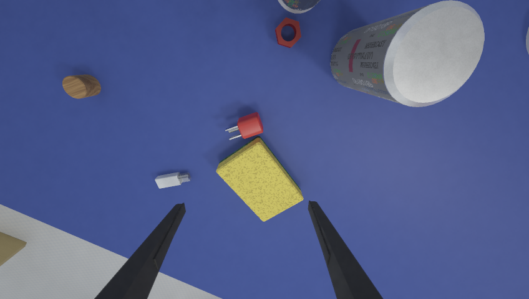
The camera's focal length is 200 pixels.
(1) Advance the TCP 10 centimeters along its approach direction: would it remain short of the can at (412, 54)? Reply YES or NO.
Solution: NO
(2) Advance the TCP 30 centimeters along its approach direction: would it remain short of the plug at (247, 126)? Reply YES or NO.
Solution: NO
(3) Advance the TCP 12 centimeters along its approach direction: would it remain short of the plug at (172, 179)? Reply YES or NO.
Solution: YES
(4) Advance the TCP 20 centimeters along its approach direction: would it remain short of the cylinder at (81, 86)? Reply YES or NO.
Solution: NO
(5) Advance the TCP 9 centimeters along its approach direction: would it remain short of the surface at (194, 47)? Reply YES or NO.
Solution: YES
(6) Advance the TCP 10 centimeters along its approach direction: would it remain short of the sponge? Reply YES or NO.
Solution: YES
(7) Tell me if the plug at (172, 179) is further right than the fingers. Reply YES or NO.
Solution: NO
